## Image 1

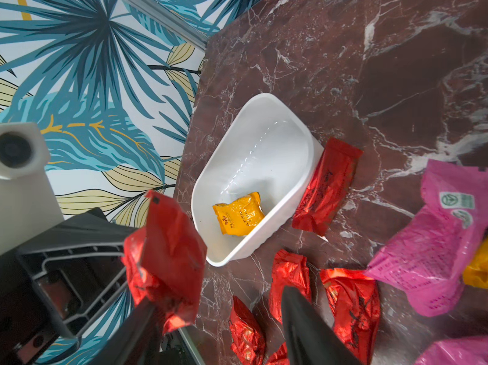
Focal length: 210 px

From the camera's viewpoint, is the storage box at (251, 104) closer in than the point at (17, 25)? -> Yes
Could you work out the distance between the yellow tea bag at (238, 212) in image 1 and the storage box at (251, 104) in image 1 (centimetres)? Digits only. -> 15.8
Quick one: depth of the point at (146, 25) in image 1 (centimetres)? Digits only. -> 55.7
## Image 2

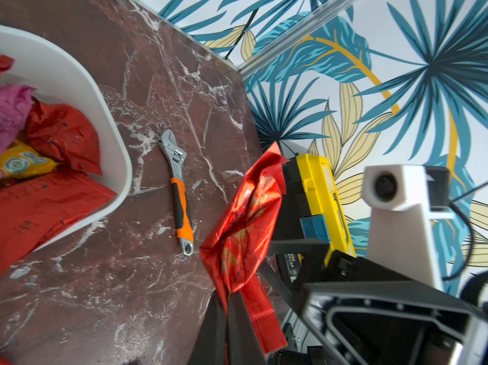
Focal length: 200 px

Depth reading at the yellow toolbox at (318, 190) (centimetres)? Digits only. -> 52.5
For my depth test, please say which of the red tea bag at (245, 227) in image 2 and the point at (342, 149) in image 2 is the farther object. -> point at (342, 149) in image 2
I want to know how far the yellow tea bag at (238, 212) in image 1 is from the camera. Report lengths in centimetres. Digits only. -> 32.5
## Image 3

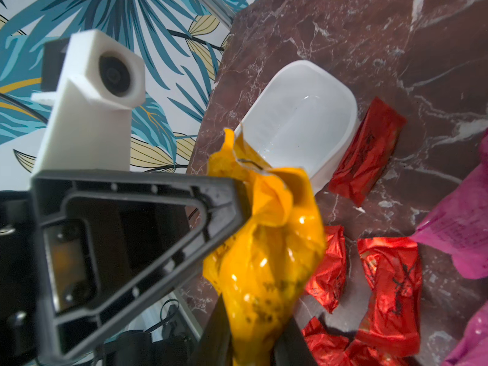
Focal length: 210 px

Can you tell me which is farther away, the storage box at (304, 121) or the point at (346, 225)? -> storage box at (304, 121)
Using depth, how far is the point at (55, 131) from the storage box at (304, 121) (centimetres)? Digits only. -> 30.5
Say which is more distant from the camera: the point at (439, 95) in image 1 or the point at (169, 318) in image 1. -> point at (439, 95) in image 1
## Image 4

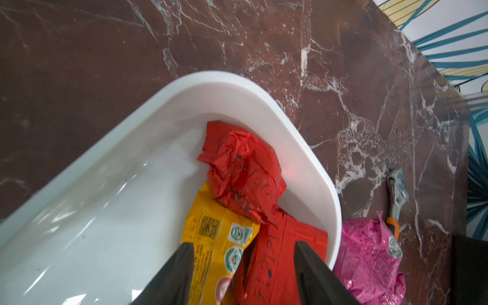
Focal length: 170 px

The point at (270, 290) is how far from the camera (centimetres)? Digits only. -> 11.4
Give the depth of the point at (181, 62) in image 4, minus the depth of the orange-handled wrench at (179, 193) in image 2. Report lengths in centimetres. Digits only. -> -18.3
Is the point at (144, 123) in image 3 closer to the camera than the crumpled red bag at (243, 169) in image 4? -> No
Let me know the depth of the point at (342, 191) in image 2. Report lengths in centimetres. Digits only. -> 66.0
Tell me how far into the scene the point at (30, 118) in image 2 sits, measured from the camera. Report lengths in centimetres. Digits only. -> 16.9
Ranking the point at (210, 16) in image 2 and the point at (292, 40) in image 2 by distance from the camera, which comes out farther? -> point at (292, 40) in image 2
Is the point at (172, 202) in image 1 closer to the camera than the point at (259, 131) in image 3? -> Yes
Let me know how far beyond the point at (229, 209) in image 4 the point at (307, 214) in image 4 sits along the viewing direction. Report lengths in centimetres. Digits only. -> 2.2
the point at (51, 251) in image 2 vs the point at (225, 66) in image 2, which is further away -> point at (225, 66) in image 2
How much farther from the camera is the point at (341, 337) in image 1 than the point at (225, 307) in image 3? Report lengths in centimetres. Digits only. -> 14.8
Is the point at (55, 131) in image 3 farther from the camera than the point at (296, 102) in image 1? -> No
